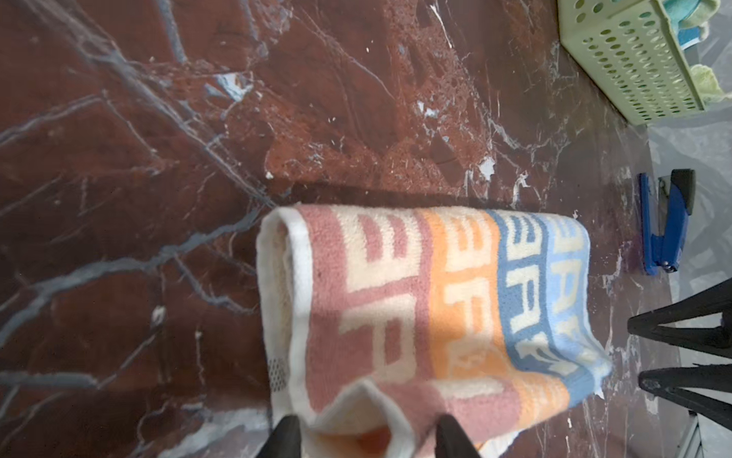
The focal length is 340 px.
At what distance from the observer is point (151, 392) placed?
101mm

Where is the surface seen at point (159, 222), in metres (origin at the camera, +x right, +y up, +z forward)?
(-0.064, 0.002, 0.108)

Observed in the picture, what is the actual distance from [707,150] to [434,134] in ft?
2.237

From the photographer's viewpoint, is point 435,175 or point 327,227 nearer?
point 327,227

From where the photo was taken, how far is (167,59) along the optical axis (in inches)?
4.58

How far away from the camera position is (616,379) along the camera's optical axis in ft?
1.164

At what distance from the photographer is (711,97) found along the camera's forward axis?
1.433ft

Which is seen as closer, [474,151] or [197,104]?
[197,104]

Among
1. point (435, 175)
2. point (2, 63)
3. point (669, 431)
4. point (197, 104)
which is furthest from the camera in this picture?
point (669, 431)

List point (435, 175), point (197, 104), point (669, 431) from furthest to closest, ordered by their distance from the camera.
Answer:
point (669, 431) > point (435, 175) > point (197, 104)

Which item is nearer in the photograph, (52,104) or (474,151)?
(52,104)

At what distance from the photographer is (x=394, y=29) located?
0.194m

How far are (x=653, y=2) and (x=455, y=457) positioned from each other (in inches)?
15.81

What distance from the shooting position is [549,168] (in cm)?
30.8

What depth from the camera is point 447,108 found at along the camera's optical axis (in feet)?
0.714

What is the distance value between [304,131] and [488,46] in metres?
0.189

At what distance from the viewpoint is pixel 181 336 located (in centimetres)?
10.8

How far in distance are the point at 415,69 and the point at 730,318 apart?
26.5cm

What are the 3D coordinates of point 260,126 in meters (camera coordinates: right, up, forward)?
(-0.040, 0.037, 0.135)

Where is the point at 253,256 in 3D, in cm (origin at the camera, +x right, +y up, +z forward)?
(-4.1, -1.0, 12.6)

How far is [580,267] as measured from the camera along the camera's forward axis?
0.266 m

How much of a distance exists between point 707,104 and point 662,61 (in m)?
0.155

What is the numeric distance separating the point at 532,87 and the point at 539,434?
26.3cm
